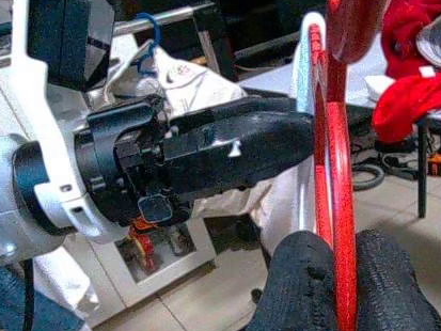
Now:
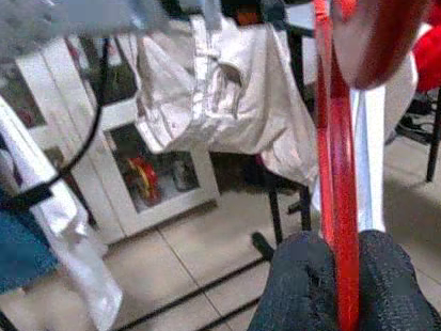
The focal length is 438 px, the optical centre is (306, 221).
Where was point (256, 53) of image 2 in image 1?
hidden
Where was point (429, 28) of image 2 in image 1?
[392, 81]
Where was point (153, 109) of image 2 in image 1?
hidden
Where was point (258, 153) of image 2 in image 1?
[248, 212]
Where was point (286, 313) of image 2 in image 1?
on the gripper
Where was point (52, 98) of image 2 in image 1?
hidden
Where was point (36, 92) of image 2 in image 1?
hidden
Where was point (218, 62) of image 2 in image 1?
hidden
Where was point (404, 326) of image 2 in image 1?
on the gripper
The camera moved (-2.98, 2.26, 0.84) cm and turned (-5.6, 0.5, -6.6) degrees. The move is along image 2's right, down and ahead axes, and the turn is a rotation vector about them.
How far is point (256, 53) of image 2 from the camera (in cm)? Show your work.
Match in image 1: hidden, so can't triangulate
Estimated depth: about 85.8 cm
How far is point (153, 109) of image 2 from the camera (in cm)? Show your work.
Match in image 1: hidden, so can't triangulate
Estimated depth: about 92.8 cm
